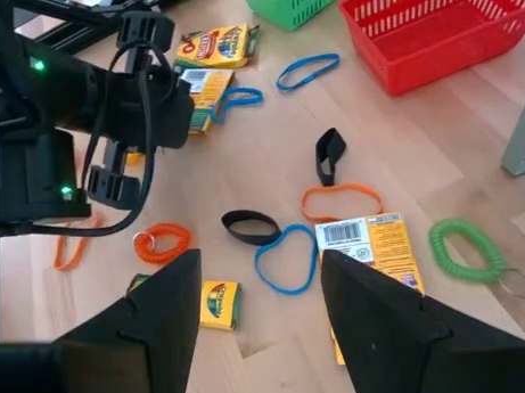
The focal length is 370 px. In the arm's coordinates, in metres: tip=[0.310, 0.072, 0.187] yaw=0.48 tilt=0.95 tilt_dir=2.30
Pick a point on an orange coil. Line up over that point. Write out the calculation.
Orange coil: at (144, 240)
Spot straight below the gripper: (333, 363)
Offset right in the image ≈ -0.168 m
Offset up in the image ≈ 0.120 m
Image right, in the arm's axes = (cos(yaw), sin(yaw)) = (cos(0.48), sin(0.48)) = (0.887, 0.462)
Image up, in the arm's axes = (-sin(yaw), cos(yaw)) = (-0.462, 0.887)
Move = offset right · image right + offset up · image up = -0.168 · (0.887, 0.462) + 0.120 · (-0.462, 0.887) = (-0.204, 0.029) m
New position = tip + move = (0.310, 0.072) + (-0.204, 0.029) = (0.106, 0.101) m
Length of the move = √((-0.204)² + 0.029²) = 0.206 m
Lined up already (within 0.02 m)? 0.206 ≥ 0.02, so no
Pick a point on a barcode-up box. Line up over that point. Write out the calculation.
Barcode-up box: at (368, 238)
Spot straight below the gripper: (333, 363)
Offset right in the image ≈ 0.041 m
Offset up in the image ≈ 0.090 m
Image right, in the arm's axes = (cos(yaw), sin(yaw)) = (cos(0.48), sin(0.48)) = (0.887, 0.462)
Image up, in the arm's axes = (-sin(yaw), cos(yaw)) = (-0.462, 0.887)
Move = offset right · image right + offset up · image up = 0.041 · (0.887, 0.462) + 0.090 · (-0.462, 0.887) = (-0.005, 0.099) m
New position = tip + move = (0.310, 0.072) + (-0.005, 0.099) = (0.305, 0.171) m
Length of the move = √((-0.005)² + 0.099²) = 0.099 m
Lined up already (within 0.02 m)? 0.099 ≥ 0.02, so no
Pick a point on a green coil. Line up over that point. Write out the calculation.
Green coil: at (450, 227)
Spot straight below the gripper: (333, 363)
Offset right in the image ≈ 0.104 m
Offset up in the image ≈ 0.096 m
Image right, in the arm's axes = (cos(yaw), sin(yaw)) = (cos(0.48), sin(0.48)) = (0.887, 0.462)
Image up, in the arm's axes = (-sin(yaw), cos(yaw)) = (-0.462, 0.887)
Move = offset right · image right + offset up · image up = 0.104 · (0.887, 0.462) + 0.096 · (-0.462, 0.887) = (0.048, 0.133) m
New position = tip + move = (0.310, 0.072) + (0.048, 0.133) = (0.358, 0.205) m
Length of the move = √(0.048² + 0.133²) = 0.141 m
Lined up already (within 0.02 m)? 0.141 ≥ 0.02, so no
